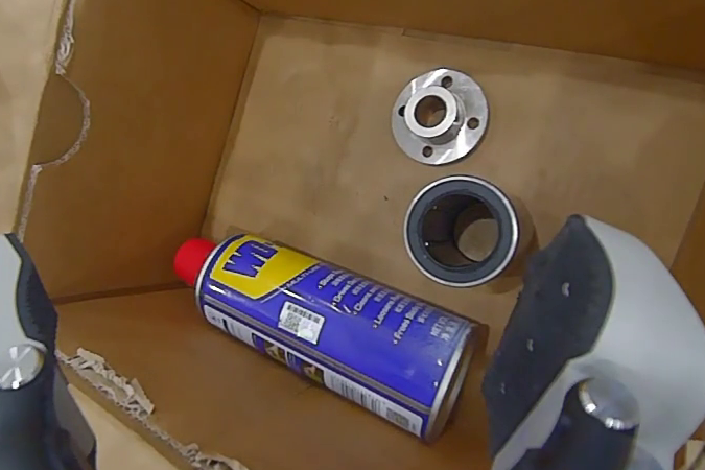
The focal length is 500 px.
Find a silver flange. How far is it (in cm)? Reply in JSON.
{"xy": [440, 113], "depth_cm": 29.7}
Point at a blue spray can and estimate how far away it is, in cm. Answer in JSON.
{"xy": [328, 331], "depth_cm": 26.2}
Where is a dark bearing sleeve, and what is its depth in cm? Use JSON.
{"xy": [463, 229], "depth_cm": 27.0}
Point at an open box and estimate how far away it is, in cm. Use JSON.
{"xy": [157, 118], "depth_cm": 31.8}
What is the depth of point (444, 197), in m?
0.231
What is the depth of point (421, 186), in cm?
30.1
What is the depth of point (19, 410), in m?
0.079
